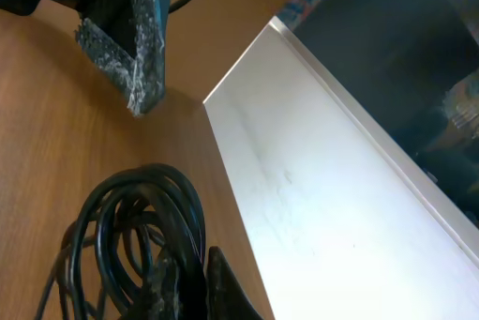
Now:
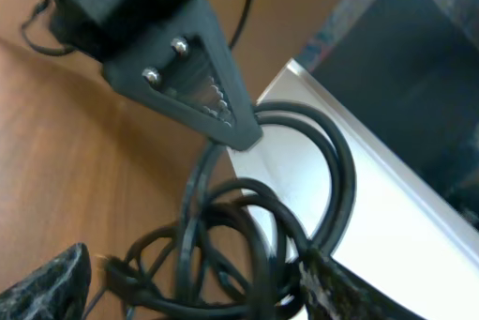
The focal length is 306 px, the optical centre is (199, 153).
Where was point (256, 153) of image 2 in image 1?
[233, 110]
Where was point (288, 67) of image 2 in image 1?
[271, 25]
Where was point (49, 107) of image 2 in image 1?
[14, 57]
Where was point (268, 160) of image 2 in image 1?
[246, 119]
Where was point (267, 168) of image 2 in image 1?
[245, 127]
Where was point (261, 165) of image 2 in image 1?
[239, 124]
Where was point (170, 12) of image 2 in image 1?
moved
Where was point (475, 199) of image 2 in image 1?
[436, 163]
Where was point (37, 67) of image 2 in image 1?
out of view
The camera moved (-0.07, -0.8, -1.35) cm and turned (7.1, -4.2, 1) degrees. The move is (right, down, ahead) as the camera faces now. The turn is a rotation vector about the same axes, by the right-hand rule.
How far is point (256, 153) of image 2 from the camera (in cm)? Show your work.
Same point in image 1: (233, 110)
Lens distortion: small
Without the rotation = (233, 110) rotated by (-7.1, 4.2, -1) degrees = (255, 147)
Disparity in y = 147 - 153 = -6 px, too small to triangulate
Depth: about 99.4 cm
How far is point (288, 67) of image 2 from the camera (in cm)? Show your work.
Same point in image 1: (271, 25)
Lens distortion: small
Without the rotation = (271, 25) rotated by (-7.1, 4.2, -1) degrees = (290, 64)
Disparity in y = 64 - 67 = -3 px, too small to triangulate
Depth: about 102.2 cm
